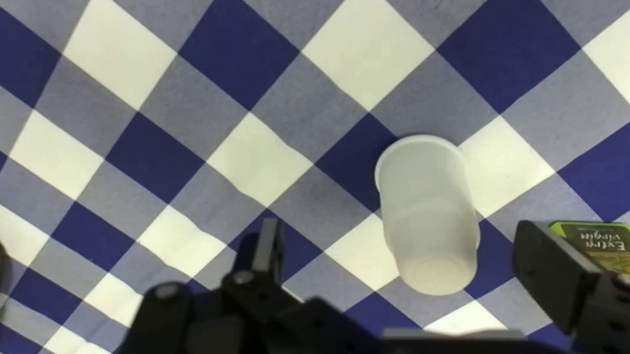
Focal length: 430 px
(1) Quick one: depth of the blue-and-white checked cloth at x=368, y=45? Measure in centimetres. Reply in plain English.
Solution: Seen from the camera, the blue-and-white checked cloth at x=368, y=45 lies at a depth of 19.3 centimetres.
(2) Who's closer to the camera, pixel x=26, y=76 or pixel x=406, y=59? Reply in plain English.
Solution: In this photo, of pixel x=26, y=76 and pixel x=406, y=59, the one closer to the camera is pixel x=406, y=59.
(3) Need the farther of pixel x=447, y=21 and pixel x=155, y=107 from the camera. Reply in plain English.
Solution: Measured from the camera, the farther of pixel x=447, y=21 and pixel x=155, y=107 is pixel x=155, y=107.
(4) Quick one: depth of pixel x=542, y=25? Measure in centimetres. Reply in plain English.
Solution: Seen from the camera, pixel x=542, y=25 lies at a depth of 17.9 centimetres.
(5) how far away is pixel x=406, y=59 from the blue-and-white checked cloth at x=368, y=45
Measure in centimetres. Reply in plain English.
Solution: The distance from the blue-and-white checked cloth at x=368, y=45 to pixel x=406, y=59 is 1.8 centimetres.
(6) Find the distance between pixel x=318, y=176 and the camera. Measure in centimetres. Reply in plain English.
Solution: Relative to the camera, pixel x=318, y=176 sits at a depth of 22.9 centimetres.
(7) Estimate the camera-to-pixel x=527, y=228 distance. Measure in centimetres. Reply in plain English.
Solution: Pixel x=527, y=228 is at a depth of 15.2 centimetres.
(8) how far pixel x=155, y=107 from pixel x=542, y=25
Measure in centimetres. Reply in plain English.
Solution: From pixel x=155, y=107 to pixel x=542, y=25 it is 18.4 centimetres.
